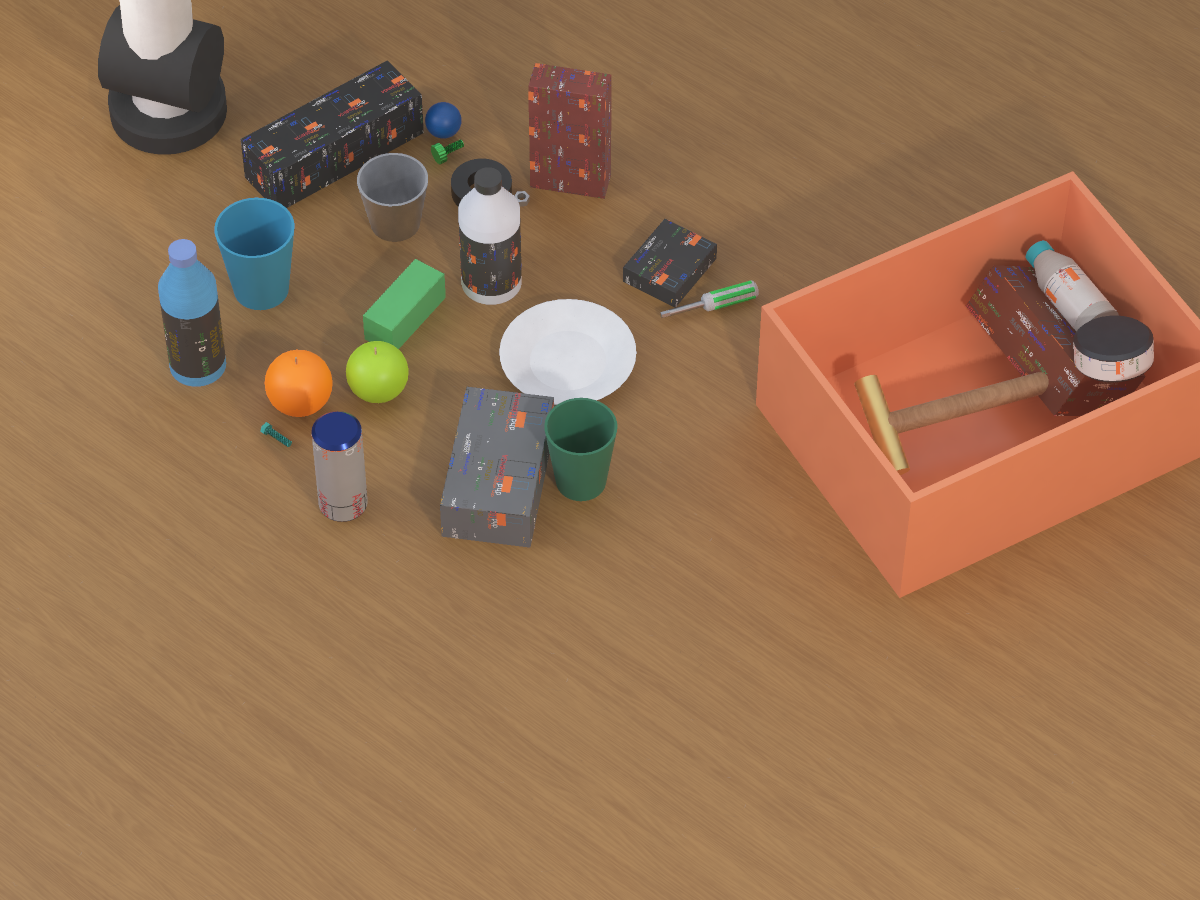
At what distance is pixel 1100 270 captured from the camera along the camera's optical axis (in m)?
3.985

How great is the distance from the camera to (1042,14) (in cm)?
435.3

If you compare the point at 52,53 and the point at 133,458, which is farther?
the point at 52,53

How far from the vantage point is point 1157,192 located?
164.48 inches

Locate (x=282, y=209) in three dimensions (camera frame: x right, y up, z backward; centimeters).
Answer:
(-35.5, 26.9, -402.1)

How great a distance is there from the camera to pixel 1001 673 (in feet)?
12.360

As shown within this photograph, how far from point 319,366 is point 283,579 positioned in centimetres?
25.2

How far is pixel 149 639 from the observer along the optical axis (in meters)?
3.791

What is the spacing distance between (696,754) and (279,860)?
44.2 centimetres

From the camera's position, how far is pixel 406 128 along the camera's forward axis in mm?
4204

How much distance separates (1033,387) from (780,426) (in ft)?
0.915

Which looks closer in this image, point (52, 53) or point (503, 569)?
point (503, 569)

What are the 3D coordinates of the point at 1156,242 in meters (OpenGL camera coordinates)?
(0.640, 0.239, -4.131)

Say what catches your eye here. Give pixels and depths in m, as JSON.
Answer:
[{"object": "can", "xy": [1113, 349], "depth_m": 3.838}]

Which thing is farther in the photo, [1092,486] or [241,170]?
[241,170]

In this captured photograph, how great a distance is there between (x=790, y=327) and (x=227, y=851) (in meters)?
0.835

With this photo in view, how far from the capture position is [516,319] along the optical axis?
4.034 meters

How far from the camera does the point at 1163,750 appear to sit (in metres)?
3.709
